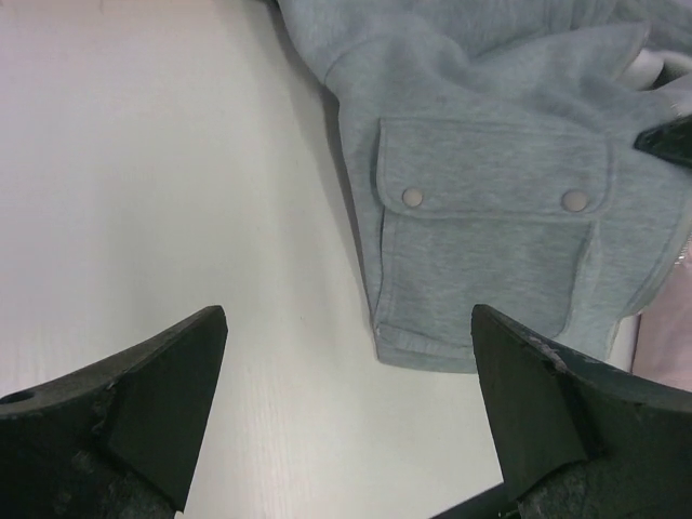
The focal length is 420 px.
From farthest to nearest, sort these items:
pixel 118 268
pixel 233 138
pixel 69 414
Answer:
pixel 233 138, pixel 118 268, pixel 69 414

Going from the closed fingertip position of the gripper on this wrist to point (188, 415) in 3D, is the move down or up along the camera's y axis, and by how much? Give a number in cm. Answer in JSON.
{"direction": "down", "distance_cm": 2.4}

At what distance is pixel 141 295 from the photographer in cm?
28.6

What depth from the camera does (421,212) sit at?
33.0 cm

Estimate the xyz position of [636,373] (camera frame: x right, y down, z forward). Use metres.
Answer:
(0.377, 0.153, 0.554)

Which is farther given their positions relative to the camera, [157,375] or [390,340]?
[390,340]

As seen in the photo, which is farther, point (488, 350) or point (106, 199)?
point (106, 199)

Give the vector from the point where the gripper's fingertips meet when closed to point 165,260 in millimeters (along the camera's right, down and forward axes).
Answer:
(-130, -18, 150)

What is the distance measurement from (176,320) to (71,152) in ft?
0.44

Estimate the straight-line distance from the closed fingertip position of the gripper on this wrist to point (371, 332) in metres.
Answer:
0.23

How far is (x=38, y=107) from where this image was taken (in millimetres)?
277

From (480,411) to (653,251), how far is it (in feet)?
0.71

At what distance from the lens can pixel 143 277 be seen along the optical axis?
28.9 cm

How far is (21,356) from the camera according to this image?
248mm

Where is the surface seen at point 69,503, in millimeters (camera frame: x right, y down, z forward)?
(-47, 41, 69)

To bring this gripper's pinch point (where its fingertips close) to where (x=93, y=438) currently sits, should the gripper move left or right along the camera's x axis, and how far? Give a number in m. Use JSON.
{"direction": "left", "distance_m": 0.043}

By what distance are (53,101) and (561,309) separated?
400 mm

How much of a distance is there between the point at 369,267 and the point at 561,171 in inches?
6.51

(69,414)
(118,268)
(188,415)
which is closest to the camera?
(69,414)

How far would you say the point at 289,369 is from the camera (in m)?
0.33

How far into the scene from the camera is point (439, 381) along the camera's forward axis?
404mm

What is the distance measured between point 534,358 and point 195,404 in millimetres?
91

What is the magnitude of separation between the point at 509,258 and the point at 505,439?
24.1 cm

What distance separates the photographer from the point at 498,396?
11.9 cm

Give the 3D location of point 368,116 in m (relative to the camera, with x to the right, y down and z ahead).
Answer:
(0.012, -0.113, 0.335)

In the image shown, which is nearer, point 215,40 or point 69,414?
point 69,414

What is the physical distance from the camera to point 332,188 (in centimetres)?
38.3
